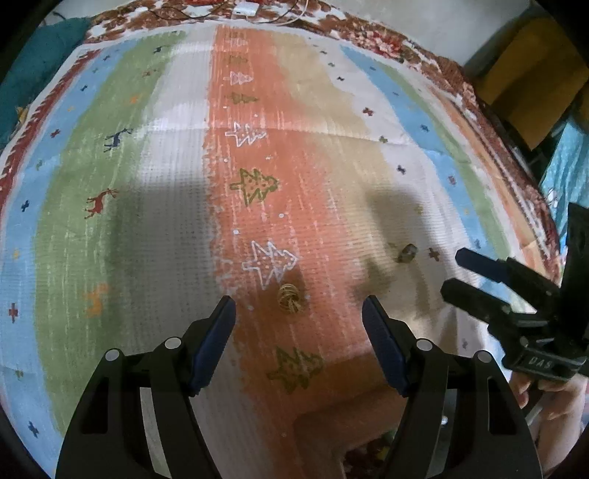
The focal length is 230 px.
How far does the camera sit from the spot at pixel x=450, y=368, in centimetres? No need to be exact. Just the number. 6
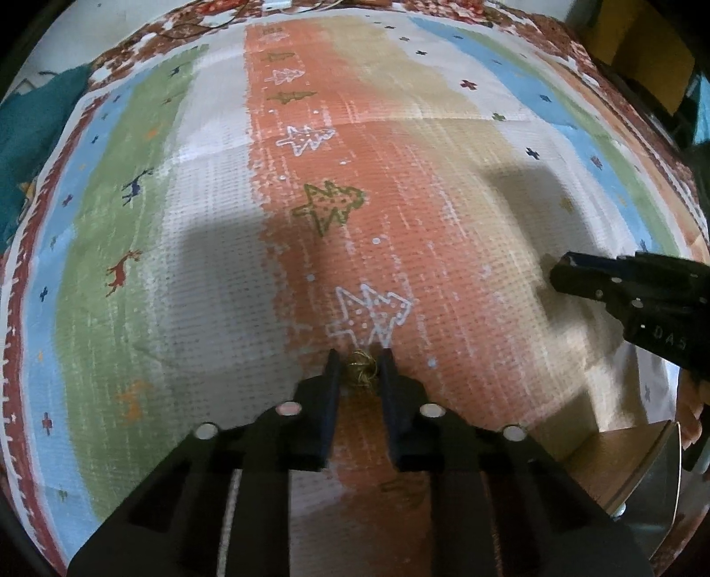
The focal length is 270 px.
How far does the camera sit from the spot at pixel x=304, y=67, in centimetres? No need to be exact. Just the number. 22
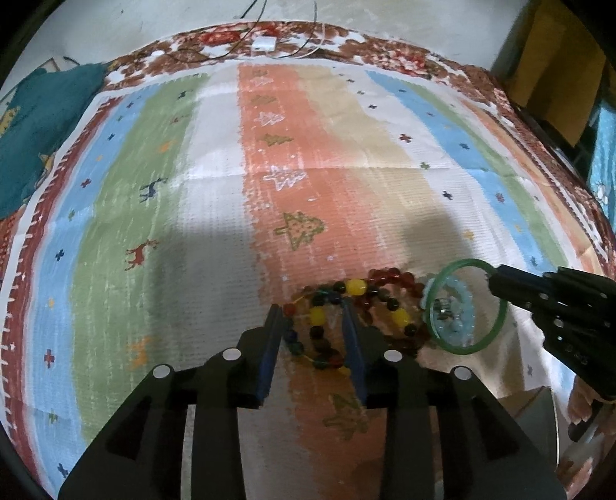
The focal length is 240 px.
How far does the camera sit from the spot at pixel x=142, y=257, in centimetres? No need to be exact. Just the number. 16
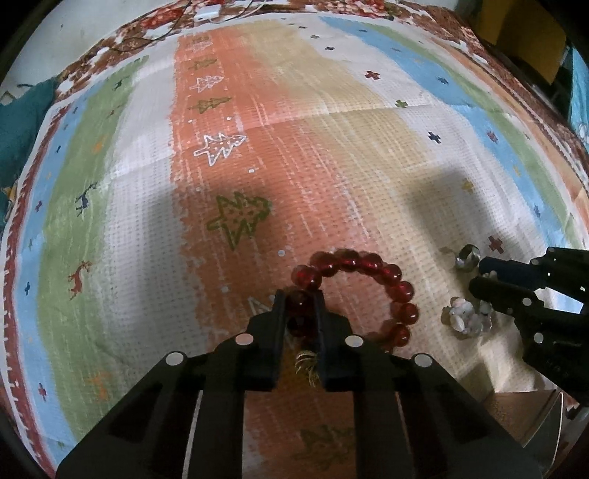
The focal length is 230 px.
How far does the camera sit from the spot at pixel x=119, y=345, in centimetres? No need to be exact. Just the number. 10
